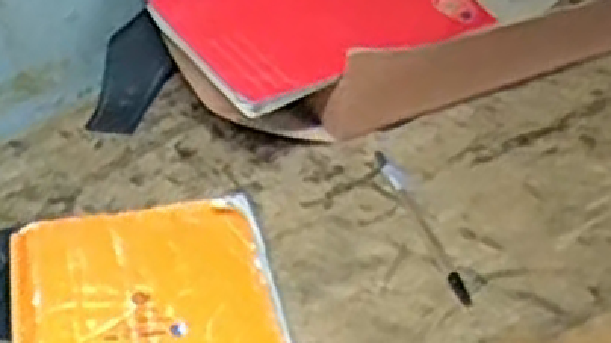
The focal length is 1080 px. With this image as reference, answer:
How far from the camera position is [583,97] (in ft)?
2.496

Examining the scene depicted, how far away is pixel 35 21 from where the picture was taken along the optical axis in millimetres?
740

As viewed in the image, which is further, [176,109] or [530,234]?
[176,109]

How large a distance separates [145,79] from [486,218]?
26.7 cm

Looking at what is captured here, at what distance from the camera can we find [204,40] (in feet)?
2.328

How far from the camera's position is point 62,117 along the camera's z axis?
2.521 ft

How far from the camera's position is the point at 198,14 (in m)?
0.722

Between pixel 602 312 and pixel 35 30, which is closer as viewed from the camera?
pixel 602 312

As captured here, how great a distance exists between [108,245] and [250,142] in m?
0.133

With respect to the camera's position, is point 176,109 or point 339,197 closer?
point 339,197

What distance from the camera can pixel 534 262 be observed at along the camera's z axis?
0.639m

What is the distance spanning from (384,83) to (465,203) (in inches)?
3.68

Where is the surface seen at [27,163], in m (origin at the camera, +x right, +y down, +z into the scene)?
(-0.186, -0.005, 0.726)

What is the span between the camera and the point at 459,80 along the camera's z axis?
0.744 meters

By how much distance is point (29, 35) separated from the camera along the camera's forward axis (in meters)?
0.744

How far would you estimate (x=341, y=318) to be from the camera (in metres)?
0.614

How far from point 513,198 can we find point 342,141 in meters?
0.122

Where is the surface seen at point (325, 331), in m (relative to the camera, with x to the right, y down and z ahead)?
(0.011, 0.089, 0.606)

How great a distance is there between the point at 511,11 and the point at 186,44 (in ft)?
0.769

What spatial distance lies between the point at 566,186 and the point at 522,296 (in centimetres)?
10.0

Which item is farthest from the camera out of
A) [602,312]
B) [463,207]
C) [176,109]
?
[176,109]

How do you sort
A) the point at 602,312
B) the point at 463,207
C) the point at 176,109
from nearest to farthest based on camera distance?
1. the point at 602,312
2. the point at 463,207
3. the point at 176,109

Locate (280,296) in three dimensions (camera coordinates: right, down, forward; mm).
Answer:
(-14, 72, 622)
